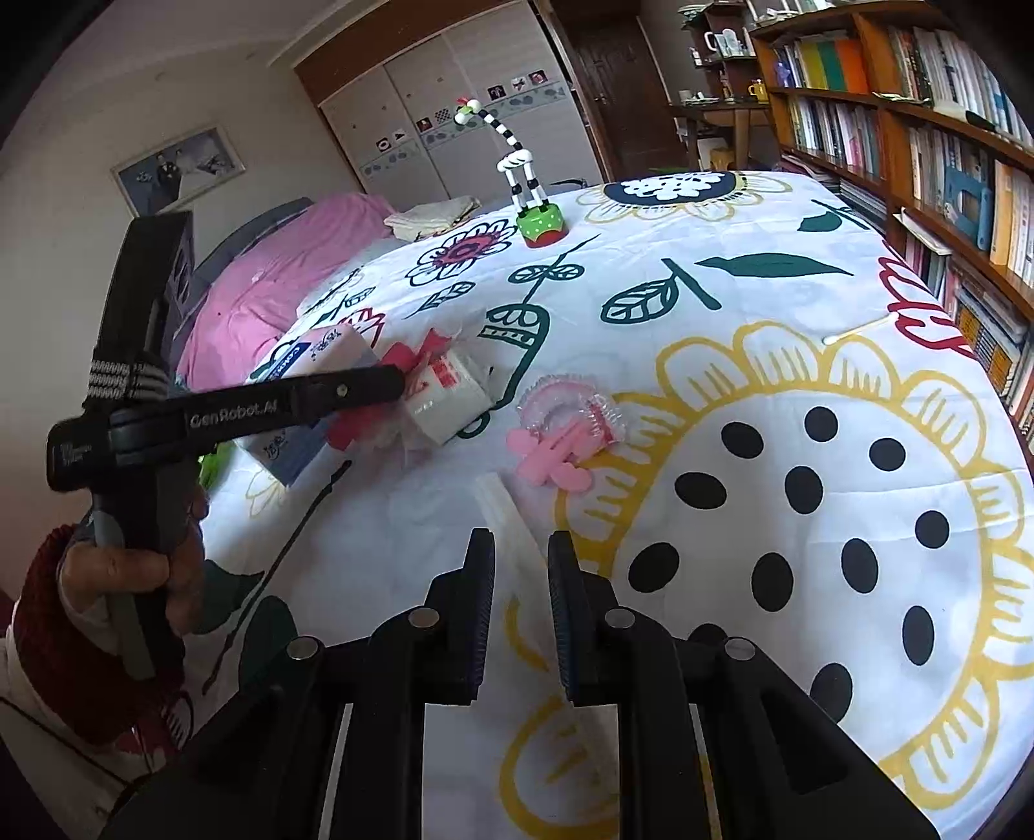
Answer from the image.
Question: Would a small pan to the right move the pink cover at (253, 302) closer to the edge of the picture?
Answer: yes

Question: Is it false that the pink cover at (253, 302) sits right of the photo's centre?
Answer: yes

